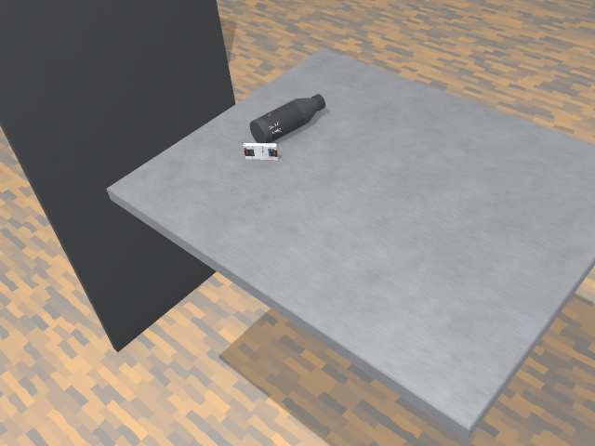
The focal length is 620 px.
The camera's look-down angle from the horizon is 44°.
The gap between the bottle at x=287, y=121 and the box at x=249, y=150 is 19 millimeters.
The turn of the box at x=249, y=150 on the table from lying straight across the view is 10°.
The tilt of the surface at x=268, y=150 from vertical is 1°.
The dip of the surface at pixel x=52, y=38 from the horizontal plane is 90°.
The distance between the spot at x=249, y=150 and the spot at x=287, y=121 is 92 millimeters.
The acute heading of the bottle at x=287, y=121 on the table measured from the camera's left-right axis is 38°.
